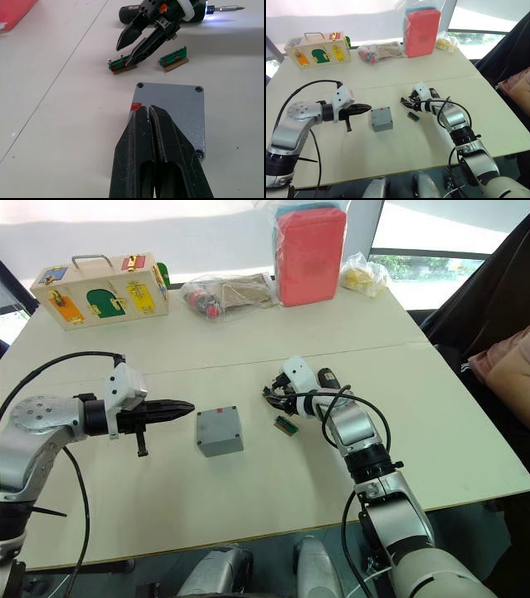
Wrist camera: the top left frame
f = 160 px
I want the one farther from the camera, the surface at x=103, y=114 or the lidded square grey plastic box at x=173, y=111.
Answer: The surface at x=103, y=114.
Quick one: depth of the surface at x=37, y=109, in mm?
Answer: 262mm.
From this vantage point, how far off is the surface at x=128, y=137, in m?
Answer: Estimated at 0.069m.
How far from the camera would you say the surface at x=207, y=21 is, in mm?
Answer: About 327mm from the camera.
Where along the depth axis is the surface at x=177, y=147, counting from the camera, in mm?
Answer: I'd say 63mm.
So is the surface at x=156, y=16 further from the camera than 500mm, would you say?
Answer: No.
